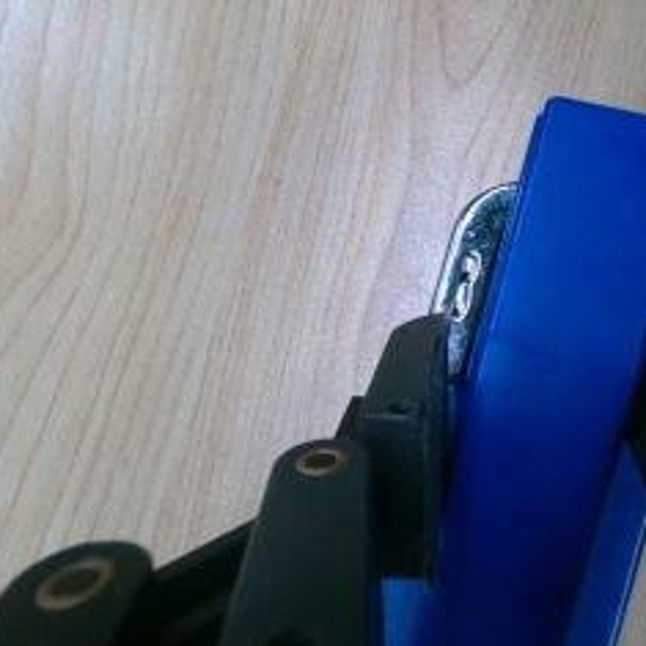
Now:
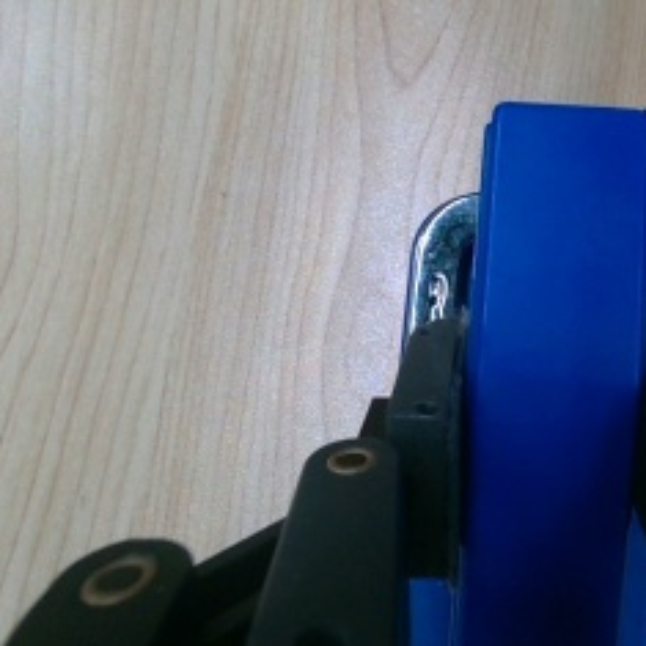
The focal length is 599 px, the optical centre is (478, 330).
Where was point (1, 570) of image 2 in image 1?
[46, 520]
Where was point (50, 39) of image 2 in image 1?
[129, 28]
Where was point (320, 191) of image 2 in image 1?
[368, 184]
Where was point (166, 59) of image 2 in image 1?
[233, 51]
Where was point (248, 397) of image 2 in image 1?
[286, 376]
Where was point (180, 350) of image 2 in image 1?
[225, 326]
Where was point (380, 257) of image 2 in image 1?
[421, 251]
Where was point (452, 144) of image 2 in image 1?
[498, 147]
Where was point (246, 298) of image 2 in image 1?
[290, 281]
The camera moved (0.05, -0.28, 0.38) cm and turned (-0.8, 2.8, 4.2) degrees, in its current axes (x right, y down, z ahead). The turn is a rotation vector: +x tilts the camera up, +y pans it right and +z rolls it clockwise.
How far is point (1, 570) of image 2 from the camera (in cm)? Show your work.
Same point in image 1: (46, 520)
Lens distortion: small
Without the rotation = (46, 520) rotated by (0.8, -2.8, -4.2) degrees = (18, 551)
Disparity in y = 551 - 570 = -19 px
Pixels from centre = 551 - 330 = 221 px
Depth = (focal length * move down - pixels from centre * move ahead) / disparity = (599 * (-0.28) - 221 * 0.38) / (-19) = (-167.72 - 83.98) / (-19) = -251.7 / (-19) = 13.2 cm
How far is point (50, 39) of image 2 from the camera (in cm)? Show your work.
Same point in image 1: (129, 28)
Lens distortion: small
Without the rotation = (129, 28) rotated by (0.8, -2.8, -4.2) degrees = (63, 36)
Disparity in x = 63 - 50 = 13 px
Pixels from centre = 63 - 478 = -415 px
Depth = (focal length * move right - pixels from centre * move ahead) / disparity = (599 * 0.05 - (-415) * 0.38) / 13 = (29.95 - (-157.7)) / 13 = 187.65 / 13 = 14.4 cm
